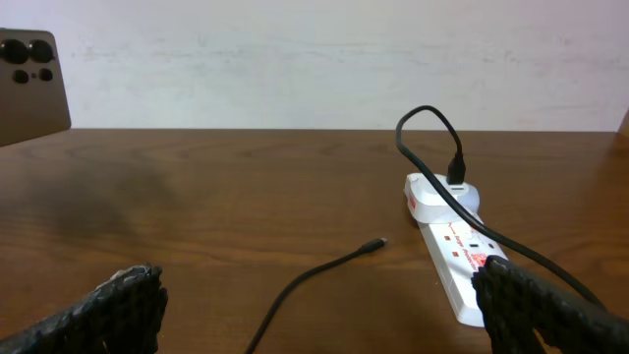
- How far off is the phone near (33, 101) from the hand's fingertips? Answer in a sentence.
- The phone near (33, 101) is located 264 mm from the end effector's fingertips.
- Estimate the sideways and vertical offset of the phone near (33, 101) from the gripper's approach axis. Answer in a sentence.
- Aligning the claw with the phone near (33, 101) in gripper coordinates takes 207 mm left and 24 mm up.
